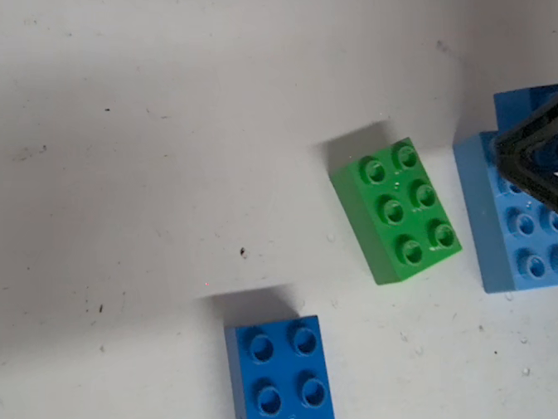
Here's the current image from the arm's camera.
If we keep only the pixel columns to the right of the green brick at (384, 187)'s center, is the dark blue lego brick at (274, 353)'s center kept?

no

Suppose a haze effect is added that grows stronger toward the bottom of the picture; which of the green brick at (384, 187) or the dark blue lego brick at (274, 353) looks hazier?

the dark blue lego brick

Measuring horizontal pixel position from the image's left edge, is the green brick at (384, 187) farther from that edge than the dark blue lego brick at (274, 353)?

yes

